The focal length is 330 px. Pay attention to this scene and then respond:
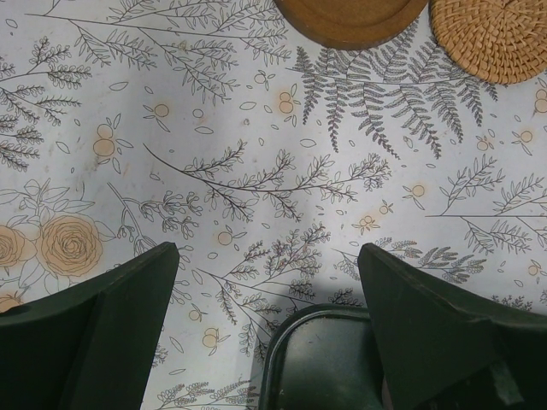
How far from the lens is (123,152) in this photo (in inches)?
8.09

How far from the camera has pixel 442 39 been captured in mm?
215

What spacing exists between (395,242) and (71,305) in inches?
7.80

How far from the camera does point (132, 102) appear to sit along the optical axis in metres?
0.204

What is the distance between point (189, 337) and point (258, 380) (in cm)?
5.6

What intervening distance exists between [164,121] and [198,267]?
95 mm

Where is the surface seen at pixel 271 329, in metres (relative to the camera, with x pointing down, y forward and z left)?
(0.081, 0.223, 0.003)

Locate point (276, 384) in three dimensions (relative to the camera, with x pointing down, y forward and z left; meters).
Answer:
(0.118, 0.222, -0.001)

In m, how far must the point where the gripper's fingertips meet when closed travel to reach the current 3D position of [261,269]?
0.073

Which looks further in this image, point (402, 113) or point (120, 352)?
point (402, 113)

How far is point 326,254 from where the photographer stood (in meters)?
0.223

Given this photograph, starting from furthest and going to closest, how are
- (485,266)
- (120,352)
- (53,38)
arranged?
1. (485,266)
2. (53,38)
3. (120,352)

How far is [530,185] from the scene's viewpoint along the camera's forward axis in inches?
9.22

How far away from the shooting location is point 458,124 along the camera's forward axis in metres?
0.226

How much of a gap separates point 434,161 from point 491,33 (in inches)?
3.58

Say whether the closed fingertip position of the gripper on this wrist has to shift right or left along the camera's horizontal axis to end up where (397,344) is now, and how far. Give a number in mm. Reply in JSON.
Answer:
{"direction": "right", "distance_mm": 43}

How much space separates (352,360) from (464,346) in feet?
0.584

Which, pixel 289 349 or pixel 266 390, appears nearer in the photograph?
pixel 266 390

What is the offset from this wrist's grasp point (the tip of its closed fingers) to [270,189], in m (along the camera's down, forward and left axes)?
(-0.032, 0.067, 0.000)

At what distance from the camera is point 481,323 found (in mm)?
64

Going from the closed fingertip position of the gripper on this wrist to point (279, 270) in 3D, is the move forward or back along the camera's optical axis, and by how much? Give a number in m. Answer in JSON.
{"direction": "forward", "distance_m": 0.071}

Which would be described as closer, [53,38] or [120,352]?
[120,352]

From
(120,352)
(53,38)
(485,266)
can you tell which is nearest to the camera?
(120,352)

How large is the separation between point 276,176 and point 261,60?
74 mm

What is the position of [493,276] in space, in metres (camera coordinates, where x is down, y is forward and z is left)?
(0.048, 0.236, -0.157)

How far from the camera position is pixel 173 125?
0.207 metres

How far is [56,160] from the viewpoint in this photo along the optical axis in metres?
0.202
